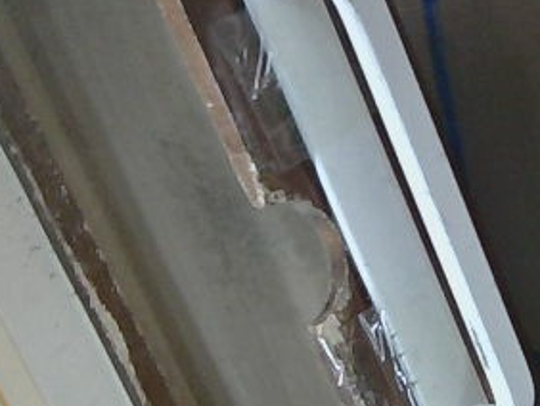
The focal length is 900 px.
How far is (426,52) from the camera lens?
17.49 inches

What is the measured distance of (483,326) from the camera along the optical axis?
268 millimetres

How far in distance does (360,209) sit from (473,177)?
19.6 cm

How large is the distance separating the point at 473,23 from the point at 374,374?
0.663 feet

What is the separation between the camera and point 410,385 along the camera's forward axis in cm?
28.9

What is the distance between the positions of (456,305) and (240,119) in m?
0.094

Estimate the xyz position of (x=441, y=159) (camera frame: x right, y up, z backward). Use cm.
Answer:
(5.0, 1.3, -26.1)

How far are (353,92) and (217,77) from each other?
0.043m

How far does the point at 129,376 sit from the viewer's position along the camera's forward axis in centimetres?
34.5

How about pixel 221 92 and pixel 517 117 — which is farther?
pixel 517 117

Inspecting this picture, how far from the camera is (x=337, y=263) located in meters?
0.279

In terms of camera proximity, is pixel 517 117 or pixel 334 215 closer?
pixel 334 215

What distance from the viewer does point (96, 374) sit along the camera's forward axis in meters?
0.343

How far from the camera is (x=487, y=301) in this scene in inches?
10.57

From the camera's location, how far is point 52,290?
34.0 cm

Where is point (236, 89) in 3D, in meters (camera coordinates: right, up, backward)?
(-0.009, 0.033, -0.263)

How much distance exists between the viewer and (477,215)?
1.523ft

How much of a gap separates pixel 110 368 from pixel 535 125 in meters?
0.219

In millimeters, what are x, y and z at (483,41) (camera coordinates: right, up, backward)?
(100, 77, -415)
